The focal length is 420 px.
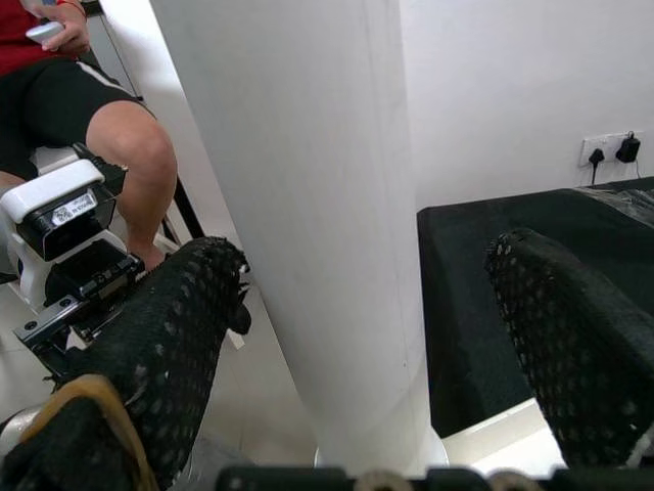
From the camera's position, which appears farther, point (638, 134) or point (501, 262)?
point (638, 134)

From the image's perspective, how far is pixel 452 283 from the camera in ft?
1.028

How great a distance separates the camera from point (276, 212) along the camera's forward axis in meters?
0.077

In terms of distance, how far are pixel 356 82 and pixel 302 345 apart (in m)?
0.058

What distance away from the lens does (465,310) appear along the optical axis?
0.290 meters

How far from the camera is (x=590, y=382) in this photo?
64 millimetres

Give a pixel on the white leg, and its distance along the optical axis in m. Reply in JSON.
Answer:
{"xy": [308, 215], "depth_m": 0.075}

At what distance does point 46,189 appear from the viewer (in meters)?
0.226

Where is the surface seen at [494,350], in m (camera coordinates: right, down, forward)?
(0.107, 0.069, 0.260)

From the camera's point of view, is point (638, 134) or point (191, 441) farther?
point (638, 134)

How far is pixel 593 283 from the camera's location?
0.071 meters

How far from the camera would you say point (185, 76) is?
71 mm

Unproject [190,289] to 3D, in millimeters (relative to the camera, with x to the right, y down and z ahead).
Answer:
(-25, 9, 77)

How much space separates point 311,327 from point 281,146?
0.041 m

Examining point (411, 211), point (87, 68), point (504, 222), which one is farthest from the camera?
point (87, 68)

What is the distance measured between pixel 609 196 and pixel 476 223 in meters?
0.120

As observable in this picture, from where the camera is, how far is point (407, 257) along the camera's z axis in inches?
3.53

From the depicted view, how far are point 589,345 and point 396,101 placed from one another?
5.1 centimetres
